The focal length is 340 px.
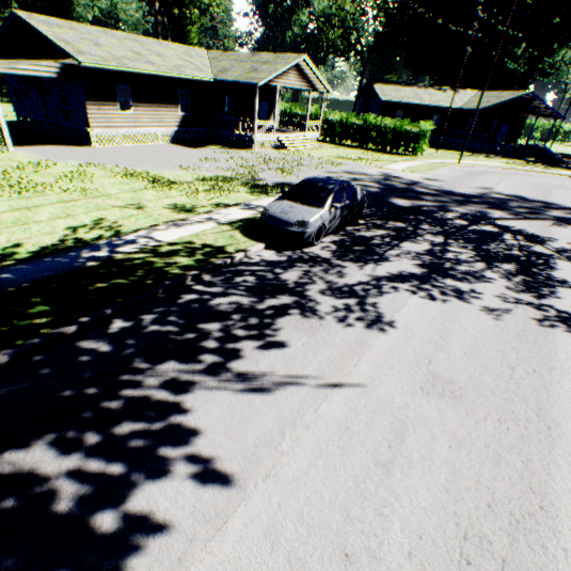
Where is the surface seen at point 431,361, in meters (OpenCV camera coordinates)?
(2.74, 1.44, 6.39)

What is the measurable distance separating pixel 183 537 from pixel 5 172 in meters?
17.7

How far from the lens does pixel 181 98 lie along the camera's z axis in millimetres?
29657

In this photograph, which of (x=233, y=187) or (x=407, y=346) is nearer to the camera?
(x=407, y=346)

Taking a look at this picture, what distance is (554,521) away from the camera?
13.0 feet

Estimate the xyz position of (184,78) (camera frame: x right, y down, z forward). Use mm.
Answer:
(-7464, -15109, 25889)

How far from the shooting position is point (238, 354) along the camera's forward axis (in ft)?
19.7

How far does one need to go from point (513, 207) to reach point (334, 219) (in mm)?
12853

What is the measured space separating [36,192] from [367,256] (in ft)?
40.9

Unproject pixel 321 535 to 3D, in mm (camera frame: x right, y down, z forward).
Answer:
(391, 2702, 3541)

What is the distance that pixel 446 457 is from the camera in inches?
180

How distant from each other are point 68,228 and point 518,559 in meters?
12.1

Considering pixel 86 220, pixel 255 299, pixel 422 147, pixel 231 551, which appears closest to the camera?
pixel 231 551

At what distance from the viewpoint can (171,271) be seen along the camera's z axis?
828cm

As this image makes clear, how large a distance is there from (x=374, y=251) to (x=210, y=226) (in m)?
5.35

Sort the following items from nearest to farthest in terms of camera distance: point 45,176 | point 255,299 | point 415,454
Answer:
point 415,454, point 255,299, point 45,176

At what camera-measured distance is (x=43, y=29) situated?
2041 centimetres

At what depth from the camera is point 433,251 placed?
38.0 feet

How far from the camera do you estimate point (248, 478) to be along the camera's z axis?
401cm

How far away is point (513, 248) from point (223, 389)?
40.2ft

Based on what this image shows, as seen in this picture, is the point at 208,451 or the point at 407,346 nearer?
the point at 208,451

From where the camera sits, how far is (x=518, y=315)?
27.2 feet

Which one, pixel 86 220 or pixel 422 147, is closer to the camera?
pixel 86 220
